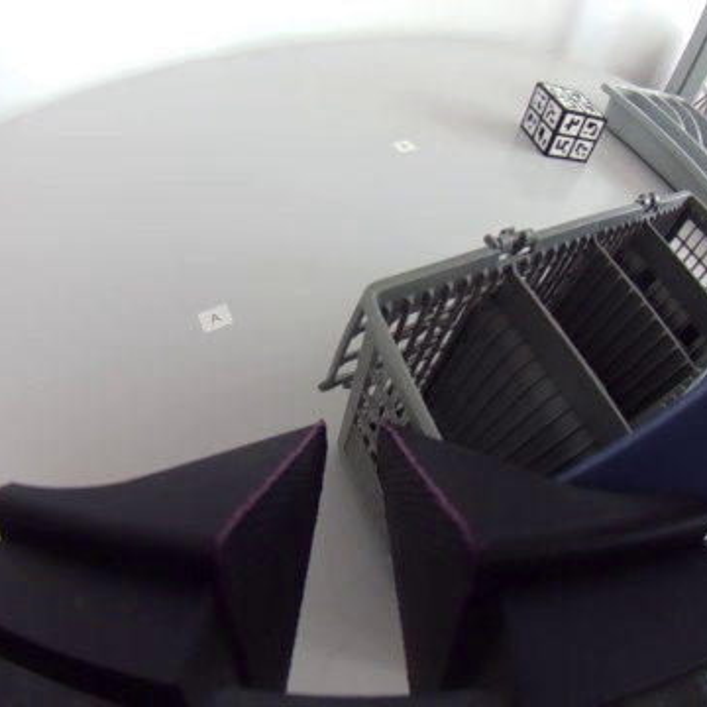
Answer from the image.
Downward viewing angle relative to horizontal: 58 degrees
